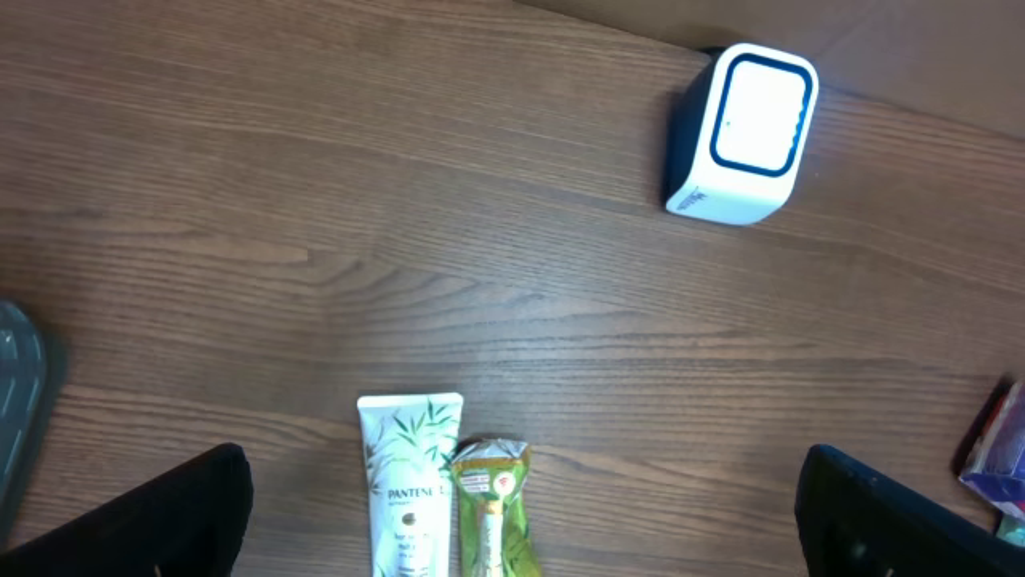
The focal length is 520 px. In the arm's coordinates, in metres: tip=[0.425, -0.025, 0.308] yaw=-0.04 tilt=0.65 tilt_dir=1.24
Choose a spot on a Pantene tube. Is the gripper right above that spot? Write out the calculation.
Pantene tube: pixel (407, 422)
Spot straight below the gripper: (428, 398)
Offset right in the image ≈ -0.014 m
Offset up in the image ≈ -0.018 m
Image right, in the arm's axes = (cos(yaw), sin(yaw)) = (cos(-0.04), sin(-0.04)) = (0.999, -0.040)
Image up, in the arm's axes = (-sin(yaw), cos(yaw)) = (0.040, 0.999)
Move = offset right × image right + offset up × image up = -0.014 × (0.999, -0.040) + (-0.018) × (0.040, 0.999) = (-0.015, -0.017) m
Goal = tip + move = (0.425, -0.025) + (-0.015, -0.017) = (0.410, -0.042) m
Distance to move = √((-0.015)² + (-0.017)²) = 0.023 m
Lined up (within 0.02 m)? 0.023 ≥ 0.02, so no
